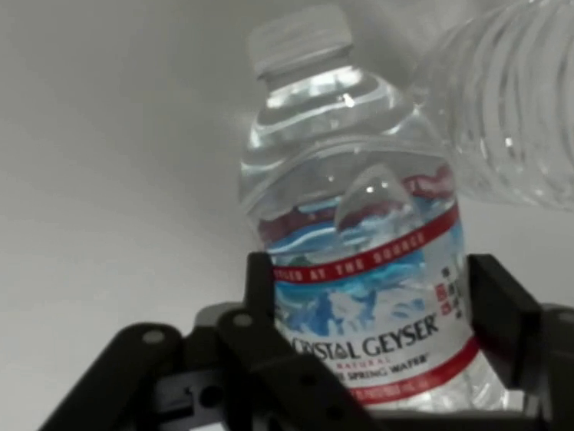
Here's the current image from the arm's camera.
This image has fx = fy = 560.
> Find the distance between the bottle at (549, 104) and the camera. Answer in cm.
Around 13.5 cm
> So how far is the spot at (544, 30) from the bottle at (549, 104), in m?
Around 0.021 m
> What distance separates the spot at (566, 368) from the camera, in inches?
Around 3.9 in
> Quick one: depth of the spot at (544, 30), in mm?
Around 141 mm
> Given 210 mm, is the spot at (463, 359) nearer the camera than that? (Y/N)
Y
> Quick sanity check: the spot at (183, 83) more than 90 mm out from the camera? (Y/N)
Y
